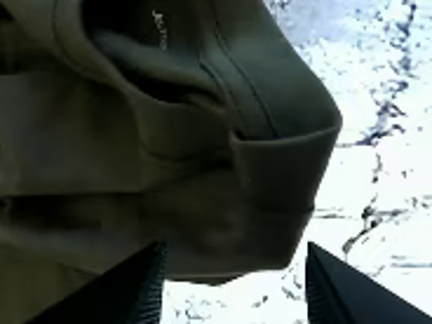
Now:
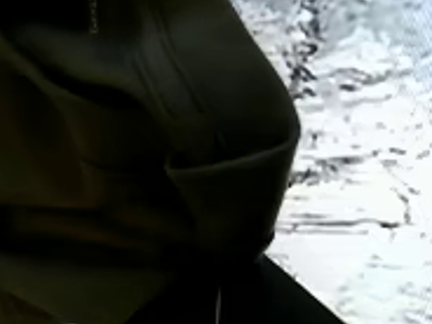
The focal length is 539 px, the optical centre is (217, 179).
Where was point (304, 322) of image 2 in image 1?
on the gripper
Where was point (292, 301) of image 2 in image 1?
on the gripper
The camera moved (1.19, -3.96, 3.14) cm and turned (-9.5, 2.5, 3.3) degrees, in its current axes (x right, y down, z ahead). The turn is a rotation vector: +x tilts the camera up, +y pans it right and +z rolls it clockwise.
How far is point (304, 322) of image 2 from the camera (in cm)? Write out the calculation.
Same point in image 1: it moves with the camera, so can't triangulate
Estimated depth: about 11.1 cm
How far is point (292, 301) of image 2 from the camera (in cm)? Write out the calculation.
Same point in image 1: it moves with the camera, so can't triangulate
Estimated depth: about 12.1 cm
